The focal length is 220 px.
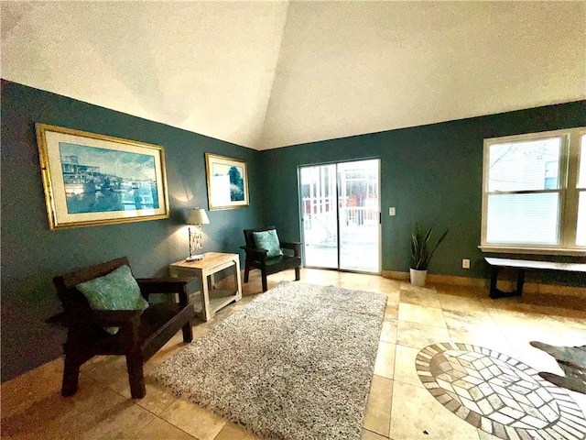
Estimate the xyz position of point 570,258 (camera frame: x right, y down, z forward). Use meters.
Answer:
(3.34, 0.47, 2.61)

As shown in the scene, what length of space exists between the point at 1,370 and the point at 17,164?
147 cm

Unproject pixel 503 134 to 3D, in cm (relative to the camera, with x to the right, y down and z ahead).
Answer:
(268, -109, 278)

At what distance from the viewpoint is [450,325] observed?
7.07 ft

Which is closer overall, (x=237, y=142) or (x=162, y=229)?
(x=162, y=229)

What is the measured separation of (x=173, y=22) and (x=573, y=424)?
12.4 ft

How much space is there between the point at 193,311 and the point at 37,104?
81.6 inches

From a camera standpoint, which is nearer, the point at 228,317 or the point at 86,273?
the point at 86,273

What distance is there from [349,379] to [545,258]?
10.0ft

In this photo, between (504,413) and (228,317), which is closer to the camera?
(504,413)

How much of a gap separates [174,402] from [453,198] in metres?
3.78

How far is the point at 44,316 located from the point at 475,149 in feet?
16.0

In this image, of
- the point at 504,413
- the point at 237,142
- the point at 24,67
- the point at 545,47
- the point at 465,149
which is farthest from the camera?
the point at 237,142

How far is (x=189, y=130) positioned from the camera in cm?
295

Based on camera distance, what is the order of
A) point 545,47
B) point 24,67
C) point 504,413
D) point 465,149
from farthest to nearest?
point 465,149
point 545,47
point 24,67
point 504,413

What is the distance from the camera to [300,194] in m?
4.13

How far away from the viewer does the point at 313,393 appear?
1421mm

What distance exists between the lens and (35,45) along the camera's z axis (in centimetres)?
149

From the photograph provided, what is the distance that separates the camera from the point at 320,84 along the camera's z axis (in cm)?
287

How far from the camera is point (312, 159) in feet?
12.8

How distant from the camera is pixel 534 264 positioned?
257 cm

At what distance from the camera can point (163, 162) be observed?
260cm

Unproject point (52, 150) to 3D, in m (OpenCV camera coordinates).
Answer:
(-1.94, -0.56, 1.76)
